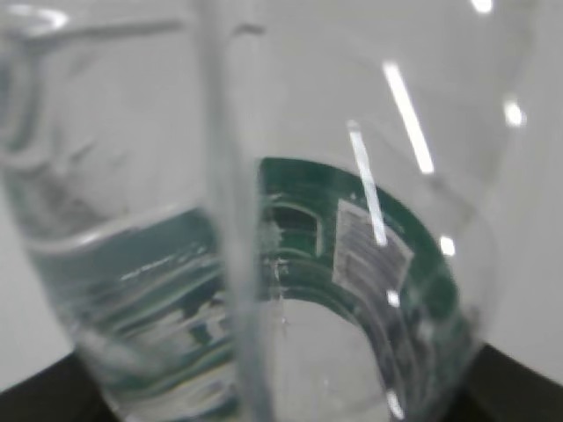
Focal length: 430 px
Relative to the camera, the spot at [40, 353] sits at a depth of 0.328 meters.
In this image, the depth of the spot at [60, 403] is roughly 0.062 meters.
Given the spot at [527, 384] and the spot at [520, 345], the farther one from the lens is the spot at [520, 345].
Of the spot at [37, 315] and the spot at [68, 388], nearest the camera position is the spot at [68, 388].
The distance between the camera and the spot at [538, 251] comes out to 0.302 meters.
